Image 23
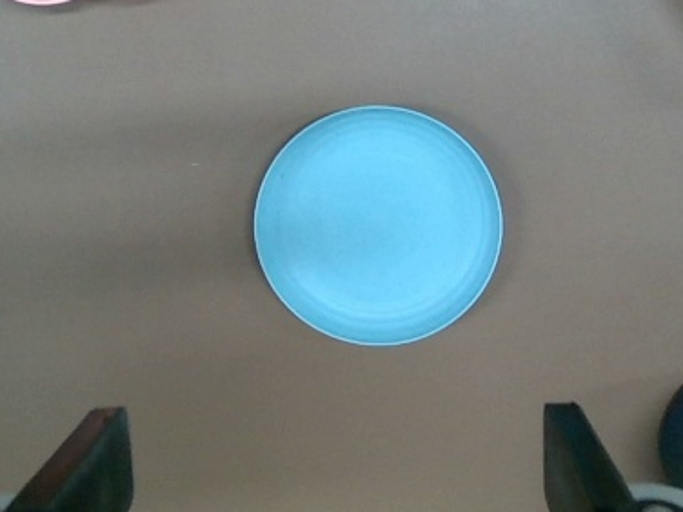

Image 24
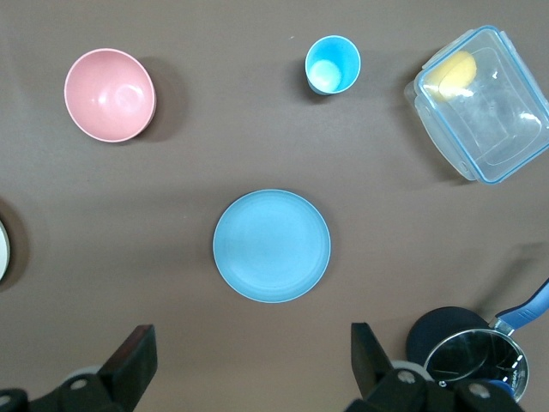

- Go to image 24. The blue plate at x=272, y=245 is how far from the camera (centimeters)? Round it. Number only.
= 59
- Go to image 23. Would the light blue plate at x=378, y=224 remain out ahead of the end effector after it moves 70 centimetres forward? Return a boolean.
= false
